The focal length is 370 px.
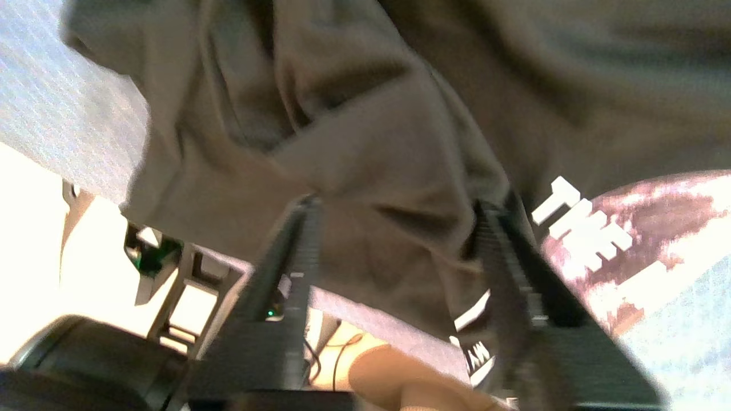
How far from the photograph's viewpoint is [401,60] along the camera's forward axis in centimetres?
9.8

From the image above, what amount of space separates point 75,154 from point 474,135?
182 mm

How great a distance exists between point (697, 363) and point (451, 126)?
0.200 m

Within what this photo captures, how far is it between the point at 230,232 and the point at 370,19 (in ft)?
0.333

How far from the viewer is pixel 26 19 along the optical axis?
13.6cm

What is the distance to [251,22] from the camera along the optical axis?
103 millimetres

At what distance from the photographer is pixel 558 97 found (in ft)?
0.353

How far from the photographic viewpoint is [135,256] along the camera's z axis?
799 millimetres

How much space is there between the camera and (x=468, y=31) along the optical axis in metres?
0.101

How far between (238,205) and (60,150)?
0.105 metres

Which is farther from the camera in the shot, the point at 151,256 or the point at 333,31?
the point at 151,256

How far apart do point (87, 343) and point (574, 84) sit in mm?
496

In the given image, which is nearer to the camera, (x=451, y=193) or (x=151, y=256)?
(x=451, y=193)

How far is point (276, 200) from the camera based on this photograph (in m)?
0.140

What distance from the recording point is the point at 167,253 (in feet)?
2.560

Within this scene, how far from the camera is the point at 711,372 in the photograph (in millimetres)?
192

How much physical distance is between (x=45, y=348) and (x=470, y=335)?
0.433m

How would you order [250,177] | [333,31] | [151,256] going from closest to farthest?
[333,31]
[250,177]
[151,256]

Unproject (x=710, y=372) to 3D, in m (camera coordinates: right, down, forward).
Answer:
(0.180, 0.086, 0.192)

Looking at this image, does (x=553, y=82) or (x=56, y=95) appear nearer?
(x=553, y=82)

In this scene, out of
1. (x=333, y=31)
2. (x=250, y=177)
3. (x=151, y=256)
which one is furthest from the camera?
(x=151, y=256)

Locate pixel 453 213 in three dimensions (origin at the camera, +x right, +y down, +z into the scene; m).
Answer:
(0.027, 0.002, 0.114)

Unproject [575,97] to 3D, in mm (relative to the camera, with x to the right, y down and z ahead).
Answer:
(61, -32, 107)
